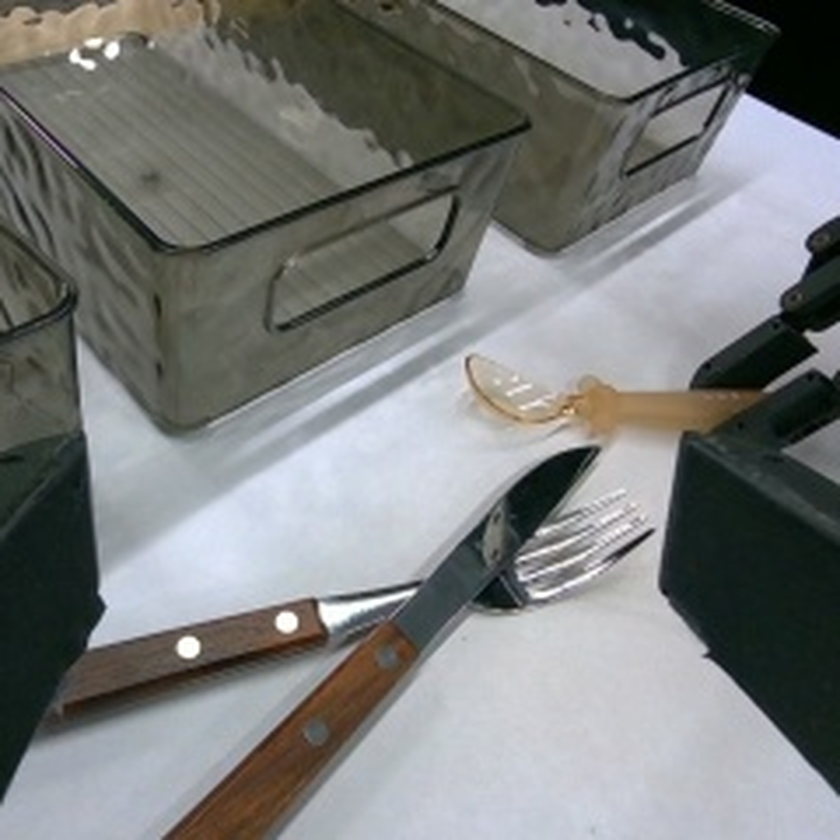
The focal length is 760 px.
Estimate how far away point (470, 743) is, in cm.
19.7
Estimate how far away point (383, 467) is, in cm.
25.3
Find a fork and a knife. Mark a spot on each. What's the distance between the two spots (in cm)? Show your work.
Fork: at (134, 670), depth ≈ 18.9 cm
Knife: at (264, 789), depth ≈ 17.5 cm
Offset in the image plane ≈ 4.0 cm
Depth offset = 18.9 - 17.5 = 1.4 cm
Total distance = √(offset in the image plane² + depth offset²) = √(4.0² + 1.4²) = 4.2 cm
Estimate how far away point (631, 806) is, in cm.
19.2
